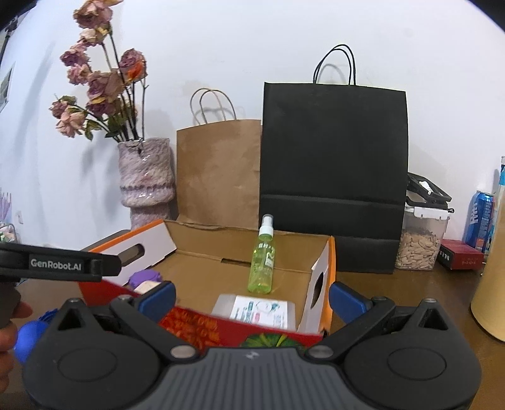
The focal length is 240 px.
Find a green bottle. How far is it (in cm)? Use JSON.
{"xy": [264, 254], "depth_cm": 33.7}
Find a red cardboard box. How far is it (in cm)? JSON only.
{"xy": [454, 254], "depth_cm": 33.9}
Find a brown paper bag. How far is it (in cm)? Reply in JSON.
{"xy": [218, 155], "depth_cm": 45.3}
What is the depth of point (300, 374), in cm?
4.7
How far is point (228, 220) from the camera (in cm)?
46.5
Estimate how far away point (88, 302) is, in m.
0.268
